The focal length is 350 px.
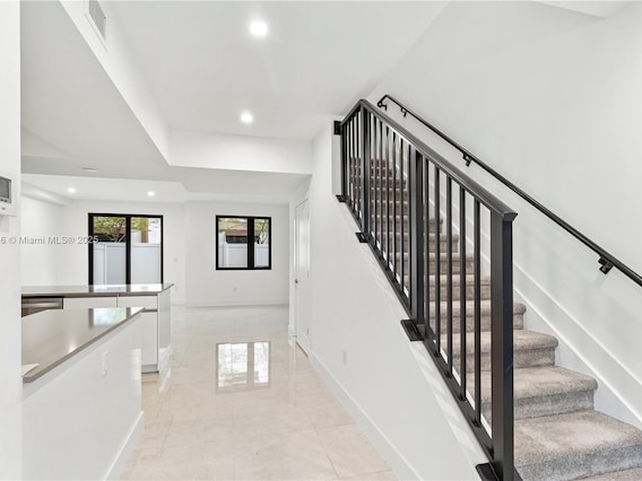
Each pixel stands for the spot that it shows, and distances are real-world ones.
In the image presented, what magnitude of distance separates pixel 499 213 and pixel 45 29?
1955mm

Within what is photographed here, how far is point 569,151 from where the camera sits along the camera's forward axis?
2.19 m

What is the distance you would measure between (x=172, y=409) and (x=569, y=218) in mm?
3206

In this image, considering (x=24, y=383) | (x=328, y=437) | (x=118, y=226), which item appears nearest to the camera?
(x=24, y=383)

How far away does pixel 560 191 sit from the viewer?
223 centimetres

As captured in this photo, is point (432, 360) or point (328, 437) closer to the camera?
point (432, 360)

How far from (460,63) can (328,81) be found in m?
1.06

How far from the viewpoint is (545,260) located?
234 cm

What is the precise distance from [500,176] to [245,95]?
2.10 meters

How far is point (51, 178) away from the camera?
570cm

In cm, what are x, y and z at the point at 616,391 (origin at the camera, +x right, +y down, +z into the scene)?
(156, 80, 190)

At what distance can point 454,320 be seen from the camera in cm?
230

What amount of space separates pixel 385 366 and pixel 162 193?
6.54m

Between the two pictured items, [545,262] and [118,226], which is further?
[118,226]

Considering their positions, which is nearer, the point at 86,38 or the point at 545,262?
the point at 86,38

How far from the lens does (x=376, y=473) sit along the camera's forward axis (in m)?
2.08

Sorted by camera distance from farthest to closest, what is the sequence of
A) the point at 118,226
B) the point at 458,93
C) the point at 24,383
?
the point at 118,226, the point at 458,93, the point at 24,383

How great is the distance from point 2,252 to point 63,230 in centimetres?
867

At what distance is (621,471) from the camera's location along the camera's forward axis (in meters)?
1.67

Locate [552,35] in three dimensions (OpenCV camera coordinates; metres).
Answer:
(1.44, -1.28, 2.24)

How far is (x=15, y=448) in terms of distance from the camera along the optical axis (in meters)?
1.00

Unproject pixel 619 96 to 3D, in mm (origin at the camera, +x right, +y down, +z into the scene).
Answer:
(1587, -766, 1910)

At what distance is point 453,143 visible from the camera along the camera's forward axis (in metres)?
2.98
